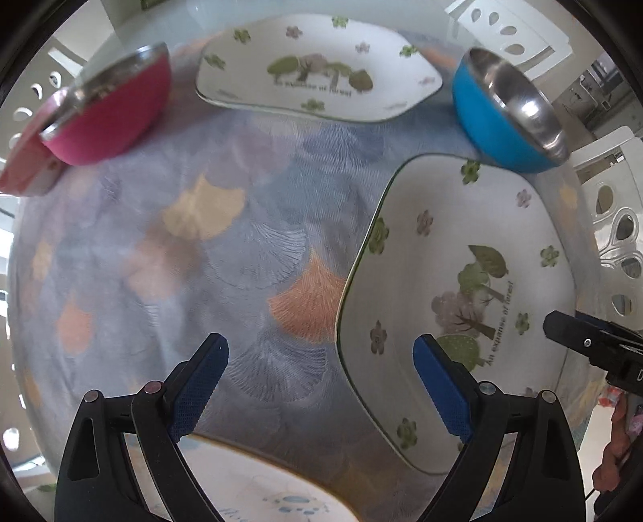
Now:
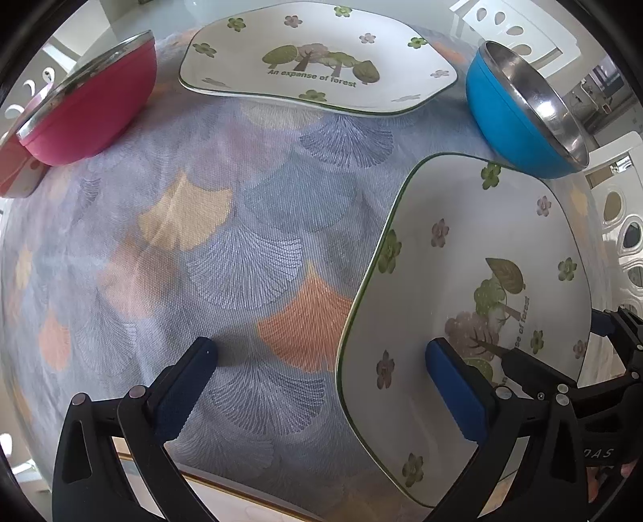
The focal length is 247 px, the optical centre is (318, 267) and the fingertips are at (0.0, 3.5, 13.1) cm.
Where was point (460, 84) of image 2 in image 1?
[447, 89]
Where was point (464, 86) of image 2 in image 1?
[451, 90]
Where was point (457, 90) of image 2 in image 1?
[444, 94]
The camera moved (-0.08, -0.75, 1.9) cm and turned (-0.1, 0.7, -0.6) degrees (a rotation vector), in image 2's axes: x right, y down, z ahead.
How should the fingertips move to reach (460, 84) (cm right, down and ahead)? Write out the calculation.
In image 1: (447, 89)
Lens distortion: too large to triangulate
Depth ≈ 13.9 cm
Right of the camera ≈ 12.0 cm
Down from the camera ≈ -15.5 cm
Offset = (right, down, depth) - fingertips = (12.0, -15.5, 13.9) - (0.0, 3.5, 13.1) = (12.0, -19.0, 0.8) cm
Would the fingertips close on that exact spot? no
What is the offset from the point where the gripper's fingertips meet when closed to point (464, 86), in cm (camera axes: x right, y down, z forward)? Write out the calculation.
In image 1: (451, 90)
Lens distortion: too large to triangulate
Depth ≈ 13.9 cm
Right of the camera ≈ 12.5 cm
Down from the camera ≈ -15.5 cm
Offset = (right, down, depth) - fingertips = (12.5, -15.5, 13.9) - (0.0, 3.5, 13.1) = (12.5, -19.0, 0.8) cm
Would the fingertips close on that exact spot? no
